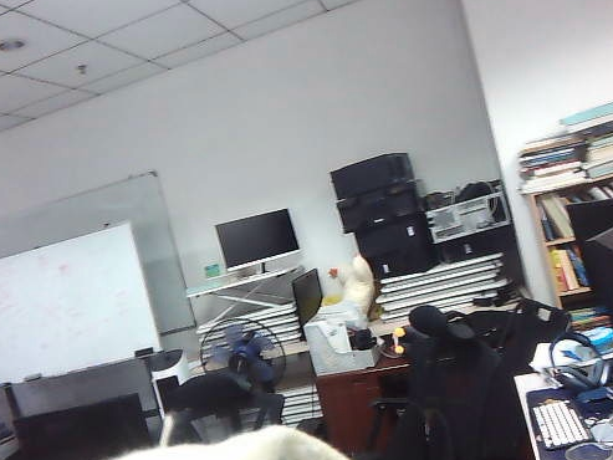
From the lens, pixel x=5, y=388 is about 3.9 metres away.
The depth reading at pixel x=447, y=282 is 3.5 metres.
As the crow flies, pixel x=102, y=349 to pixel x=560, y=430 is 3.0 metres.
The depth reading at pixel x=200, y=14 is 3.4 metres.
